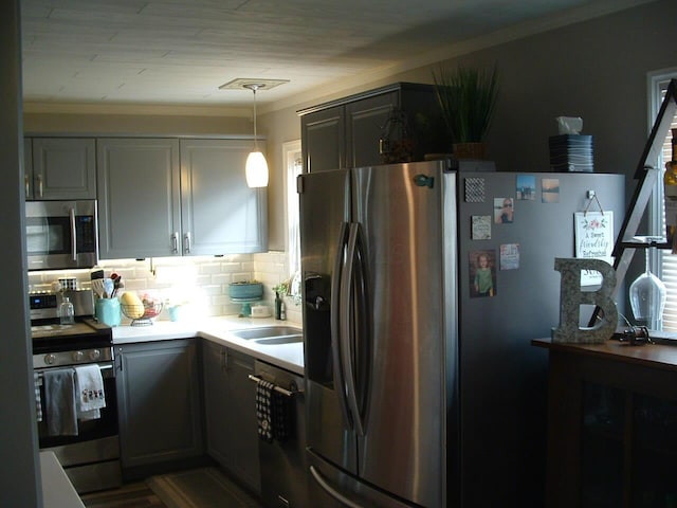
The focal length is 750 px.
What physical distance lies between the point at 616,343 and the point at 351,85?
2.46 m

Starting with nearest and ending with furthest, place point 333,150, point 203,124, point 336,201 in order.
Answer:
point 336,201, point 333,150, point 203,124

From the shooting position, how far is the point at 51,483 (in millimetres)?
2102

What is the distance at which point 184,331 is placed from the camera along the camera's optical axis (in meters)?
4.90

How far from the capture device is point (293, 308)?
16.8 feet

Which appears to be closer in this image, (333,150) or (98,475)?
(333,150)

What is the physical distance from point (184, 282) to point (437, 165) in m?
3.40

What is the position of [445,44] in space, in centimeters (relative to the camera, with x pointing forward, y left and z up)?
(356, -51, 99)

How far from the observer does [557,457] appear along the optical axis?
251cm

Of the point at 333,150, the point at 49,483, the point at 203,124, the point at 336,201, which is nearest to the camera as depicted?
the point at 49,483

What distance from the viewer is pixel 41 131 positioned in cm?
491

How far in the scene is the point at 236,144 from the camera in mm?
5328

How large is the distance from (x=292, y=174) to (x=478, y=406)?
9.71 feet

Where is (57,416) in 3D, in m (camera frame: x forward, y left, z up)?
(4.37, 1.64, -0.95)

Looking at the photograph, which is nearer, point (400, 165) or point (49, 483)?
point (49, 483)

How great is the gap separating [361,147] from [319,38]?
0.54 m

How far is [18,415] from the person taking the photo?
3.53ft

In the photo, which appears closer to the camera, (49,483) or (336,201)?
(49,483)

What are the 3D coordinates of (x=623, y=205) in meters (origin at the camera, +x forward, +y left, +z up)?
(2.89, -1.10, 0.19)

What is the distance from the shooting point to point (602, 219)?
283cm

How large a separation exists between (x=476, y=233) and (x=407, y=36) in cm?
121

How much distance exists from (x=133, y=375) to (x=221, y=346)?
632 mm

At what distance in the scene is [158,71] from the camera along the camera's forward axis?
13.2 ft
